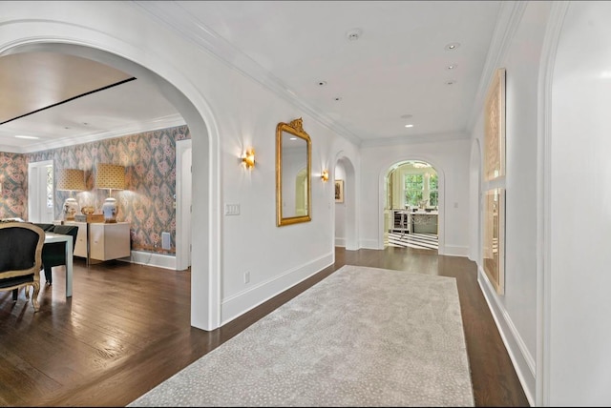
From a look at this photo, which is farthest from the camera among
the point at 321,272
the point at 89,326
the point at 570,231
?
the point at 321,272

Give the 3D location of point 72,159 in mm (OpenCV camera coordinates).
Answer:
(-5053, -961, 6383)

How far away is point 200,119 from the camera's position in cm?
258

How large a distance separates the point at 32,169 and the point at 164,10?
7444 mm

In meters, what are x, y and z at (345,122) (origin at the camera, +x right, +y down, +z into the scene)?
(0.71, -1.46, 5.28)

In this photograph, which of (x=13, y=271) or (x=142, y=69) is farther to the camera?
(x=13, y=271)

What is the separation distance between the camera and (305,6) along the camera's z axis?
2141mm

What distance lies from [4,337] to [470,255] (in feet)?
21.7

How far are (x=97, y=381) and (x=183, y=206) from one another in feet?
11.1

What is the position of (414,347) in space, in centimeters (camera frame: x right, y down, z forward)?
(85, 112, 229)

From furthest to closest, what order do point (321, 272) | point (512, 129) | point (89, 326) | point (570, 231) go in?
point (321, 272), point (89, 326), point (512, 129), point (570, 231)

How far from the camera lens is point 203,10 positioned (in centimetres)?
221

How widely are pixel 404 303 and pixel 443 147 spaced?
4.24 m

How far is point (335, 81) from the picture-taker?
11.4 feet

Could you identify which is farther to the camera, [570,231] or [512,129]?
[512,129]

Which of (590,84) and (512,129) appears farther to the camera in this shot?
(512,129)

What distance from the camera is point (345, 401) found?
1.64m

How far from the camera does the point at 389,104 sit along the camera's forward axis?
4.31m

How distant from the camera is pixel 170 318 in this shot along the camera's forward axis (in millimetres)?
2914

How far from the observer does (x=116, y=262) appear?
18.1 ft

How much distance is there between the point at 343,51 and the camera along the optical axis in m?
2.79

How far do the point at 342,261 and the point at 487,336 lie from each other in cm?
309

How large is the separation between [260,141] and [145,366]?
230 cm
